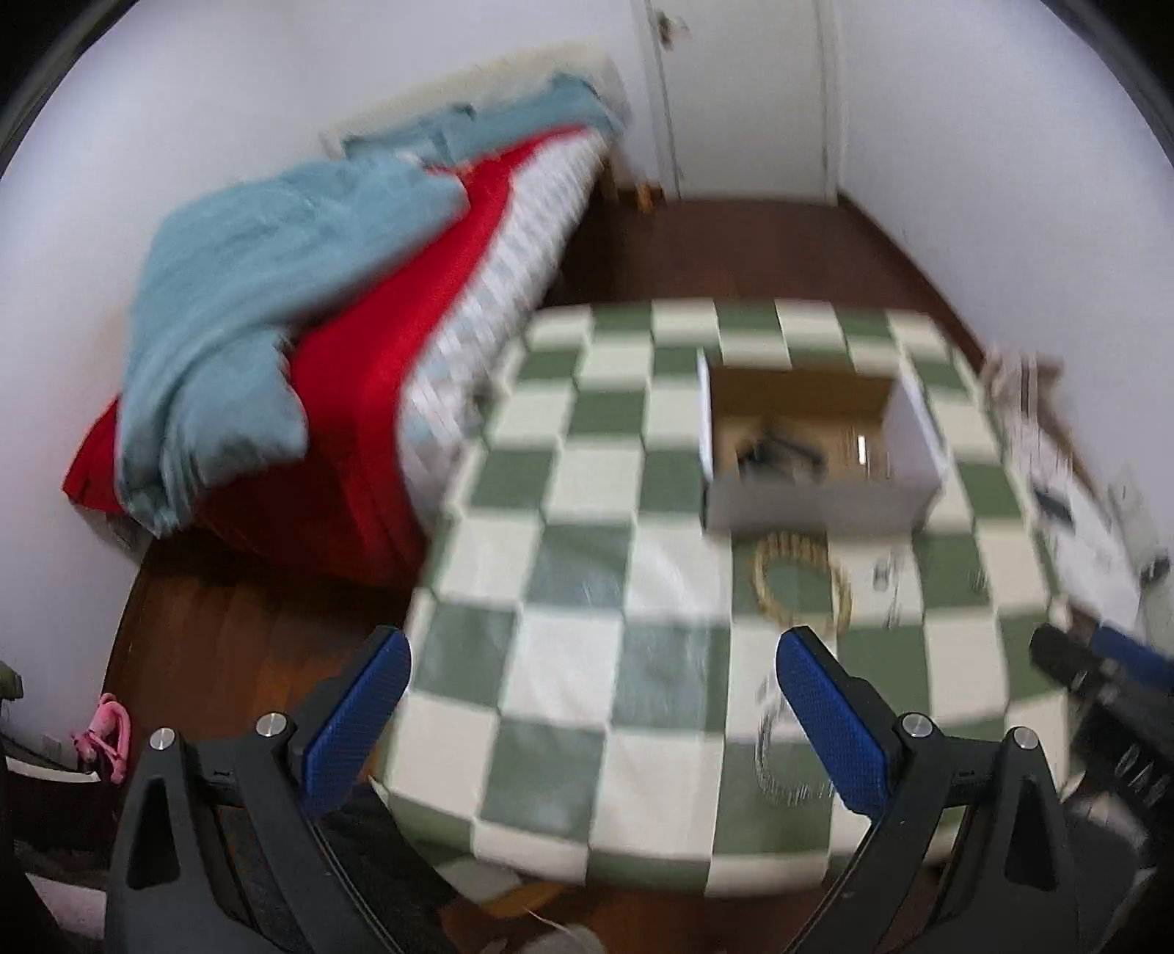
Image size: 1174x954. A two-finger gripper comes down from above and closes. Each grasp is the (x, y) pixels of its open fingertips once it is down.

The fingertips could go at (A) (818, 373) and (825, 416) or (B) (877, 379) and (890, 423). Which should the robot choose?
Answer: A

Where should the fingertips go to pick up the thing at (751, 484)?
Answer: [[680, 454], [729, 455]]

